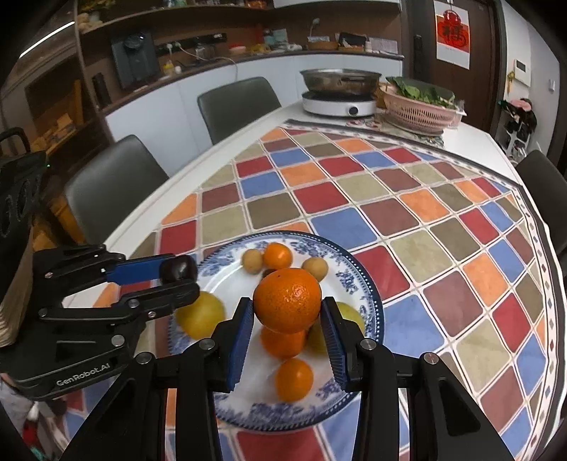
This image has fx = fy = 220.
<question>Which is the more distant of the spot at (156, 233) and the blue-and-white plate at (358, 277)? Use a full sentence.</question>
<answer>As for the spot at (156, 233) and the blue-and-white plate at (358, 277), the farther away is the spot at (156, 233).</answer>
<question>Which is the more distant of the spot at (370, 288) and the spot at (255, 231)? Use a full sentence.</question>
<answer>As for the spot at (370, 288) and the spot at (255, 231), the farther away is the spot at (255, 231).</answer>
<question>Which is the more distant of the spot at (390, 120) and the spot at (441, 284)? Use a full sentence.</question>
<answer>As for the spot at (390, 120) and the spot at (441, 284), the farther away is the spot at (390, 120).</answer>
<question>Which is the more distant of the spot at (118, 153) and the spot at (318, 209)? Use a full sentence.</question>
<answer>As for the spot at (118, 153) and the spot at (318, 209), the farther away is the spot at (118, 153).</answer>
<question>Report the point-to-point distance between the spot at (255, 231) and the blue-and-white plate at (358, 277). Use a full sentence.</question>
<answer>The actual distance between the spot at (255, 231) and the blue-and-white plate at (358, 277) is close to 0.15 metres.</answer>
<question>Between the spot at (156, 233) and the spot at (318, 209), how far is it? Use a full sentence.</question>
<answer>Between the spot at (318, 209) and the spot at (156, 233), the distance is 0.27 metres.</answer>
